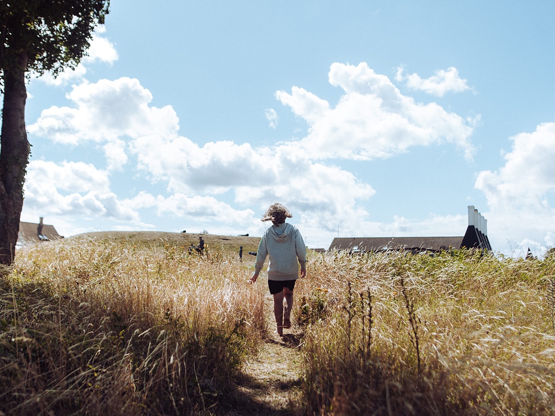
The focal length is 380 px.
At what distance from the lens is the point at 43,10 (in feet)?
25.7

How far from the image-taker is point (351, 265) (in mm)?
8901

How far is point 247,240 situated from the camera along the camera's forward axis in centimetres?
5698

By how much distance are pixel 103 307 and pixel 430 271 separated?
641cm

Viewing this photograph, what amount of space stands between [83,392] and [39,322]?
4.11ft

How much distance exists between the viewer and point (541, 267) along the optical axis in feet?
26.2

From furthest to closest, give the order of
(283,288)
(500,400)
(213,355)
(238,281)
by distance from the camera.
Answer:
(238,281) > (283,288) > (213,355) > (500,400)

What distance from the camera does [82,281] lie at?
612cm

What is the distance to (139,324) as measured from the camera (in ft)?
14.1

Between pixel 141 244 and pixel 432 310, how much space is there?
852cm

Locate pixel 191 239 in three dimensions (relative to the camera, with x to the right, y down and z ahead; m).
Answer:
(-10.88, 4.09, 48.56)

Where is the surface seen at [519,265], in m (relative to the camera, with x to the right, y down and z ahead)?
(5.01, 1.21, 7.83)

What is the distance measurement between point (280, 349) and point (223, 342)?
1.68 metres

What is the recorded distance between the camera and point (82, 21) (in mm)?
8745

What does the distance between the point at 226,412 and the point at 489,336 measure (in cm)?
245

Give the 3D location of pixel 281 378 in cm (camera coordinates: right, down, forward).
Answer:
(5, 195, 432)

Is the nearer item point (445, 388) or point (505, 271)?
point (445, 388)

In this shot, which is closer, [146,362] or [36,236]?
[146,362]

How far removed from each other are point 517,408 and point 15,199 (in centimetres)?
889

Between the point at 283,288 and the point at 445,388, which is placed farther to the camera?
the point at 283,288

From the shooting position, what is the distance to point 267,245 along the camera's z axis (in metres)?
6.30

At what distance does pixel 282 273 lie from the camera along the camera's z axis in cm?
617

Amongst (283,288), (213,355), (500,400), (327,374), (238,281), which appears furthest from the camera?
(238,281)
